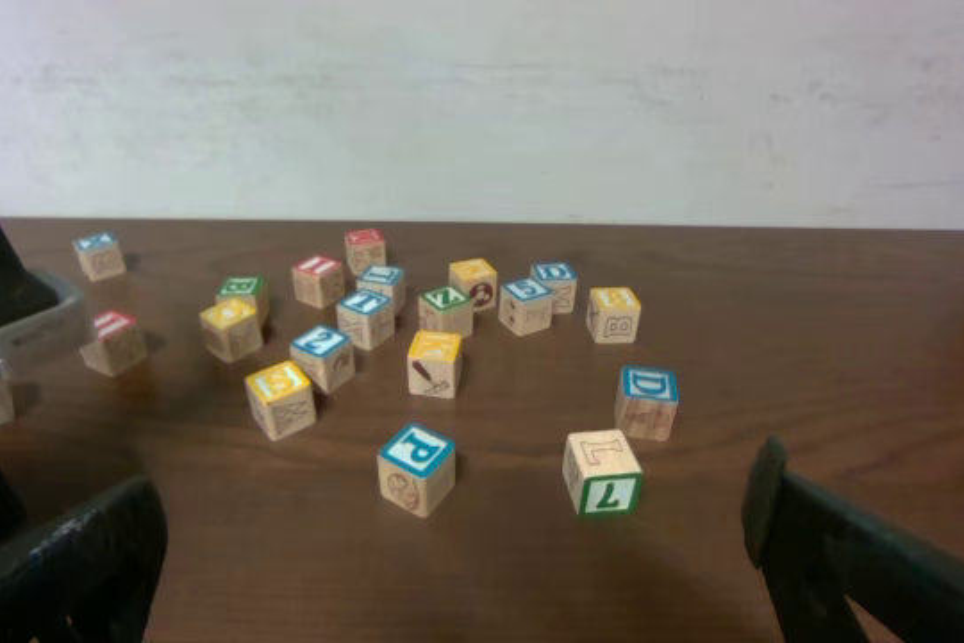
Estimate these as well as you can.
<question>Would lining up on the blue-faced cube at (416, 456) mean heading right?
(a) No
(b) Yes</question>
<answer>a</answer>
<question>Along the gripper's pointing direction, how far is the fingertip plane from the blue-faced cube at (416, 456)?
(a) 342 mm
(b) 36 mm
(c) 162 mm
(d) 77 mm</question>
<answer>c</answer>
